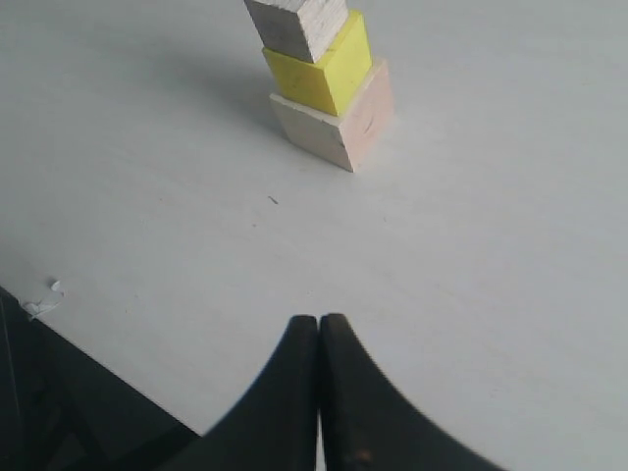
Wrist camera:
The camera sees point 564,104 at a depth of 45.6 centimetres.
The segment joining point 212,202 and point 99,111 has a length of 22.0 centimetres.
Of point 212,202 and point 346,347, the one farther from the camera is point 212,202.
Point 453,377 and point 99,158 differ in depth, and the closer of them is point 453,377.
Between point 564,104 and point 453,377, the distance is 27.3 centimetres.
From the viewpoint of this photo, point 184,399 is 42.6 centimetres away.
